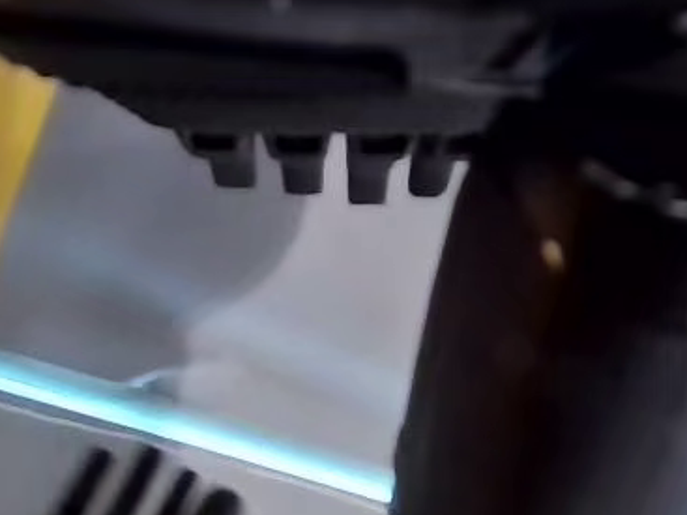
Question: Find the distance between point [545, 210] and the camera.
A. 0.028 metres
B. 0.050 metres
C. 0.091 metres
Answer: B. 0.050 metres

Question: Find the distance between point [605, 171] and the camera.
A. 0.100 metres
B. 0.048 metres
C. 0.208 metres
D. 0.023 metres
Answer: B. 0.048 metres

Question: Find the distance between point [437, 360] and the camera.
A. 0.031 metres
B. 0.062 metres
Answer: B. 0.062 metres

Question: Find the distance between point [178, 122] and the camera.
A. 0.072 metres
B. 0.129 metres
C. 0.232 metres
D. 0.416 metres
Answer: A. 0.072 metres

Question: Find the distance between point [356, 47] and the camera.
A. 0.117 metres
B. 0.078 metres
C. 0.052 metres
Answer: C. 0.052 metres

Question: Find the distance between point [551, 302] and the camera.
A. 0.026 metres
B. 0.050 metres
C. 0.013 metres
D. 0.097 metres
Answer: B. 0.050 metres

